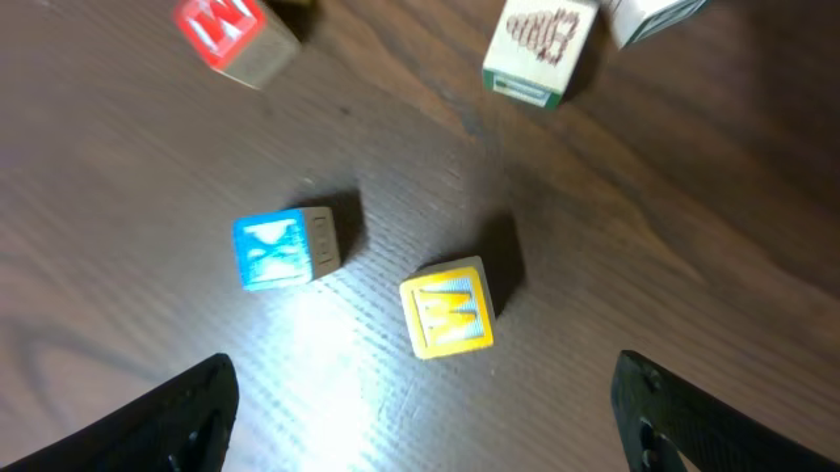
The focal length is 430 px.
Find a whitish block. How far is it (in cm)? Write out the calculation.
Position in the image: (544, 26)
Opposite edges: (496, 28), (578, 59)
Apparent size = √((578 − 496)² + (59 − 28)²) = 88 px
Real size ≈ 3.0 cm
Distance = focal length × real size ÷ apparent size = 430 × 3.0 ÷ 88 = 14.7 cm
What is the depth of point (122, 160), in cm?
21.5
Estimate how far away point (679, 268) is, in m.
0.168
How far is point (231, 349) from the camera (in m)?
0.210
